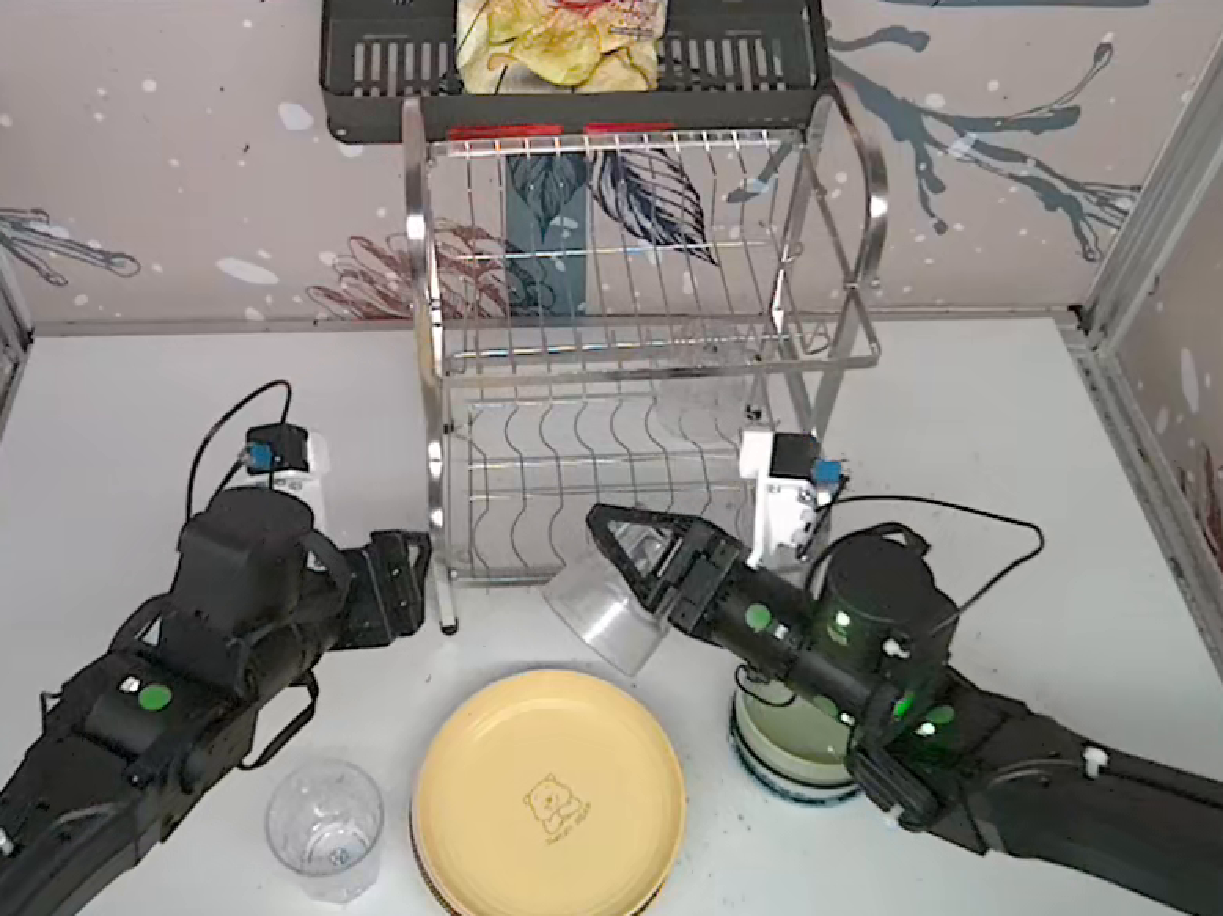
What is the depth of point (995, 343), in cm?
121.5
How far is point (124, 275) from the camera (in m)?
1.235
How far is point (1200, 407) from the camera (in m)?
1.121
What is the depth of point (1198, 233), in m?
1.128
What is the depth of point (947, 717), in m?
0.644
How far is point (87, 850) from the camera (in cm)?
50.2
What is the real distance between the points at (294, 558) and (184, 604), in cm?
6.0
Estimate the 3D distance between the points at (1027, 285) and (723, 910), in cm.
76.8
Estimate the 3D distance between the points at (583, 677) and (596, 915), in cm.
17.3
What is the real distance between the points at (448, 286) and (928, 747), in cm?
76.4
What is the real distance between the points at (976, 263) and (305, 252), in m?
0.719
